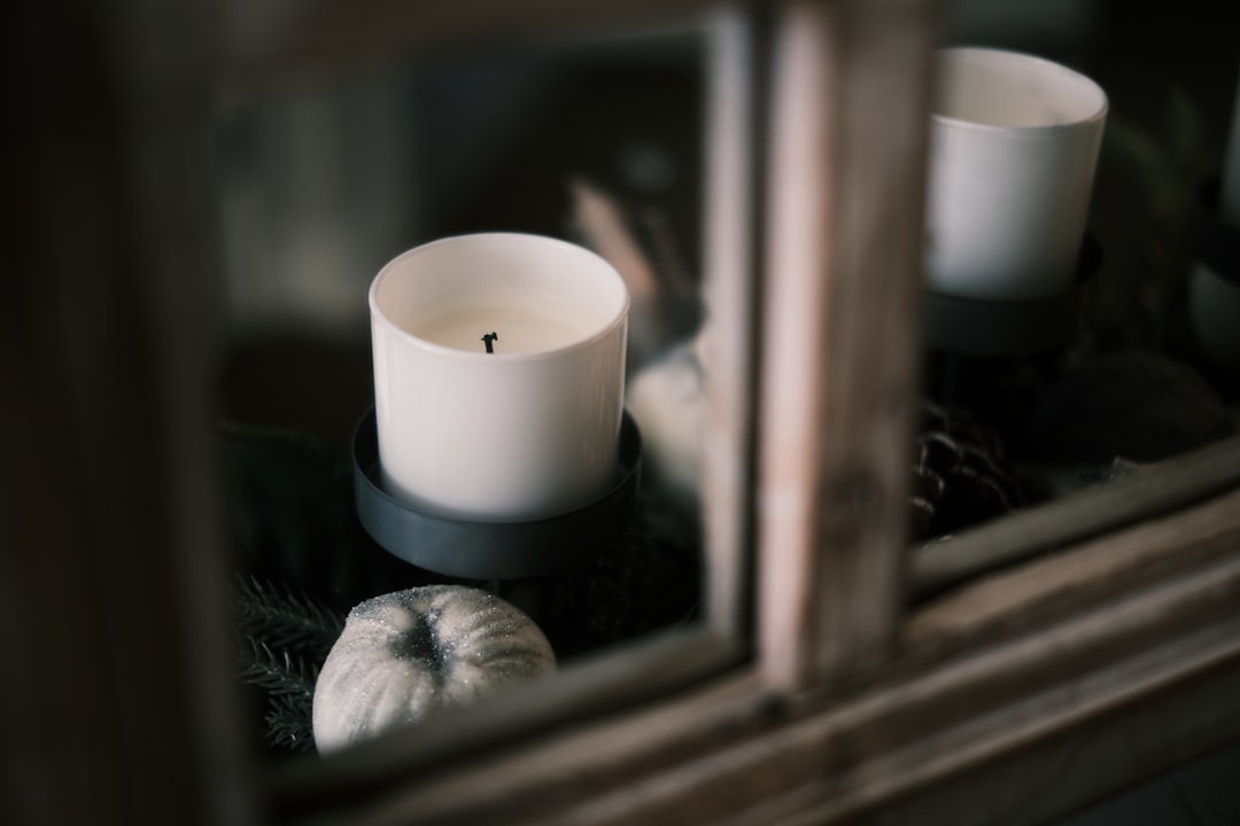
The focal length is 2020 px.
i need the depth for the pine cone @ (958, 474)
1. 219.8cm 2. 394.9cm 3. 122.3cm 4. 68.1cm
4
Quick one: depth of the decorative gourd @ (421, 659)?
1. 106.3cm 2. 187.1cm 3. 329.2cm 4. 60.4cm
4
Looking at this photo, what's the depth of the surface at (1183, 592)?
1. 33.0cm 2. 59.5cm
2
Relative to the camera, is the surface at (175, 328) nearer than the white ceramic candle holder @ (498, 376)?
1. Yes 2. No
1
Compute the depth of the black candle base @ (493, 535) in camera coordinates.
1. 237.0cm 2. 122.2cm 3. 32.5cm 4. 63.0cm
4
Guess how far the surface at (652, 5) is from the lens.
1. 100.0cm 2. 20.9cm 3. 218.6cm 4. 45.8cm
4
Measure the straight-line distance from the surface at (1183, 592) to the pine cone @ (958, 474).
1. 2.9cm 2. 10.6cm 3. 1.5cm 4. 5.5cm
2
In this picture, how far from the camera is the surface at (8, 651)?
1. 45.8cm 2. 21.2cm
1
